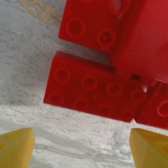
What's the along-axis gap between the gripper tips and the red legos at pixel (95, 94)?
About 0.007 m
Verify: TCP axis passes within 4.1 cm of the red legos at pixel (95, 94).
Yep
